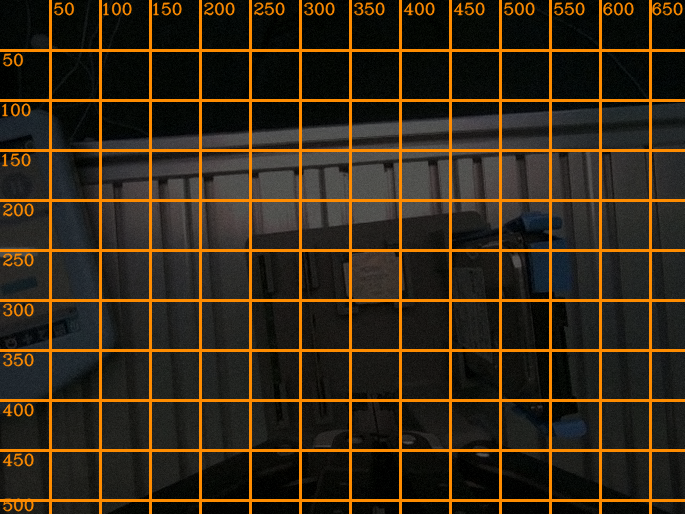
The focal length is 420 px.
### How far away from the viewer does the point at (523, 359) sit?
The camera is 22.6 cm from the point at (523, 359).

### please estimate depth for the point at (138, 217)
36.7 cm, roughly.

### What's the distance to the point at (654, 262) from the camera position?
The camera is 37.9 cm from the point at (654, 262).

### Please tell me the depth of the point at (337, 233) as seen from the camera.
About 36.5 cm from the camera.

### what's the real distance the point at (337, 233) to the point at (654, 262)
roughly 28.9 cm

